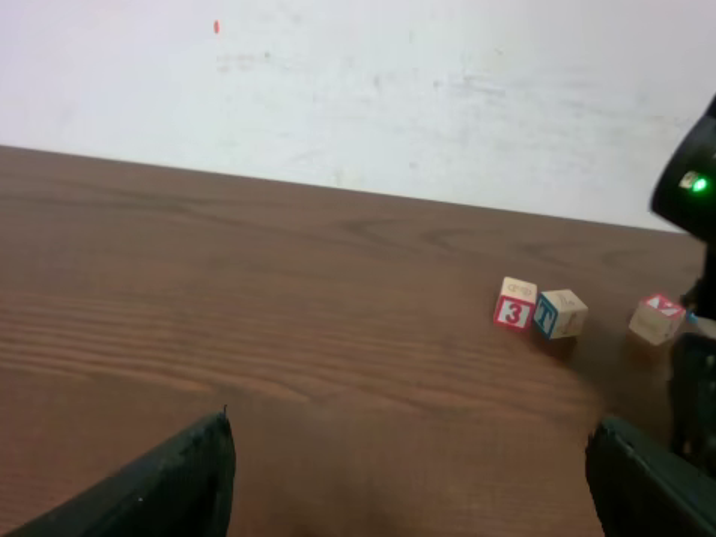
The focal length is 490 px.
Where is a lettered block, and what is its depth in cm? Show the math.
Pixel: (655, 324)
Endpoints: (645, 339), (668, 300)
Size in pixels = sqrt((668 - 645)**2 + (339 - 300)**2) = 45 px
Actual size ~ 3.9 cm
Depth = focal length * actual size / size in pixels = 490 * 3.9 / 45 = 42.5 cm
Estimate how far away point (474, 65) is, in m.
0.533
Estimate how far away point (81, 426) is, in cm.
27.4
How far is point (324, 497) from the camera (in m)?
0.259
